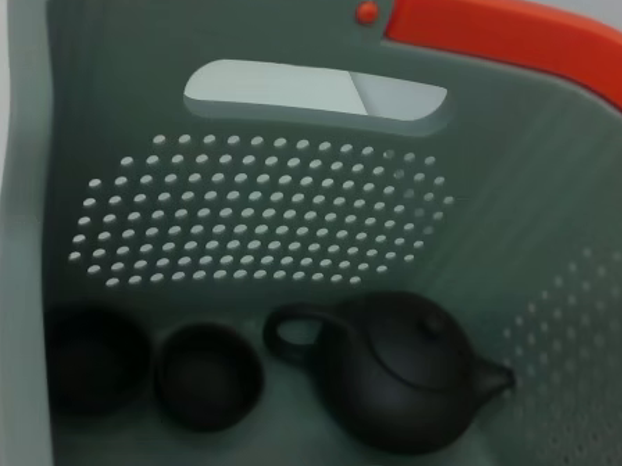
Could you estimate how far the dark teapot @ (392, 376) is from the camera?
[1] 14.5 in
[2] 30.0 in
1
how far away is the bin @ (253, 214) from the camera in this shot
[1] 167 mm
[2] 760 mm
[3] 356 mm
3
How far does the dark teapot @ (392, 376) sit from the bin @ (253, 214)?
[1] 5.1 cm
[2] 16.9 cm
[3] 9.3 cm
3
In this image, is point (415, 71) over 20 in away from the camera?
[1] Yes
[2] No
2
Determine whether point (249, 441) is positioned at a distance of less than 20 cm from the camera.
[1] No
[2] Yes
1
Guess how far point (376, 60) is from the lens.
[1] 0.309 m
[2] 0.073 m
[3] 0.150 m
1
